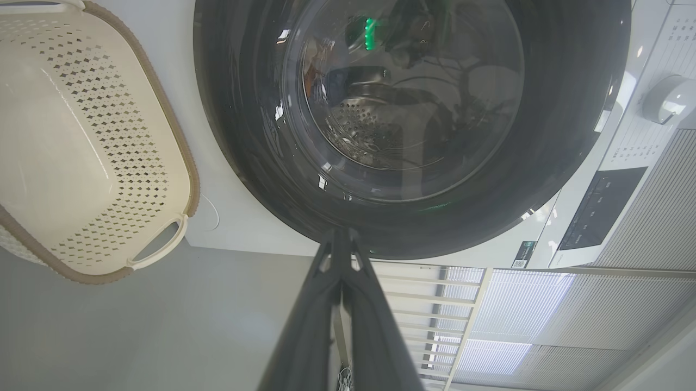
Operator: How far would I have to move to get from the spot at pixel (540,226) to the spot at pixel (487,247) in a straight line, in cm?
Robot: 7.9 cm
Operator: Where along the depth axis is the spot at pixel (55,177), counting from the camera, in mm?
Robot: 321 mm
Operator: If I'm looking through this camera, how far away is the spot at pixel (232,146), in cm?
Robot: 32.1 cm
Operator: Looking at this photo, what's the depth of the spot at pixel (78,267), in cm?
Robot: 28.9 cm
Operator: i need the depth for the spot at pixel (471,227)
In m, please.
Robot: 0.349 m
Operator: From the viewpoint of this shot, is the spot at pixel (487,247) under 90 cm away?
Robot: yes
